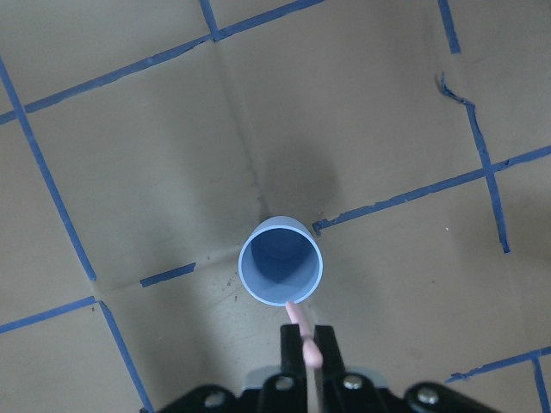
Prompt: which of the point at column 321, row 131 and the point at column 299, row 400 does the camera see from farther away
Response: the point at column 321, row 131

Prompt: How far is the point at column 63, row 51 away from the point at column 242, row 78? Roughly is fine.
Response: around 203 millimeters

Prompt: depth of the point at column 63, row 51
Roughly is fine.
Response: around 443 millimeters

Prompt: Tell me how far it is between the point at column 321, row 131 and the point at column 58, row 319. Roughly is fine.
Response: around 402 millimeters

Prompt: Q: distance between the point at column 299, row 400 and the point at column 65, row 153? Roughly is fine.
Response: around 454 millimeters

